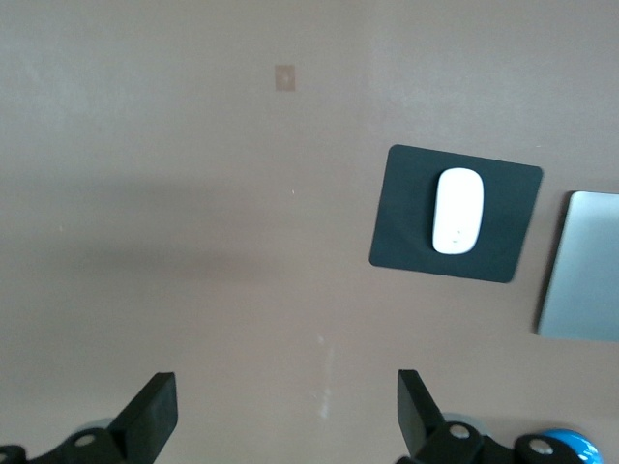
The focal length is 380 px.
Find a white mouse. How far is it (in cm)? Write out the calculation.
Location: (458, 210)
Edge pixels: (454, 253), (463, 168)
Span in pixels = sqrt((463 - 454)^2 + (253 - 168)^2) = 85 px
Physical span: about 11.1 cm
Distance = focal length * physical span / span in pixels = 380 * 11.1 / 85 = 49.6 cm
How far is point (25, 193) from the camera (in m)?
0.47
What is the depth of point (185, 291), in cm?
51.3
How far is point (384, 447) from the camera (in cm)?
58.6
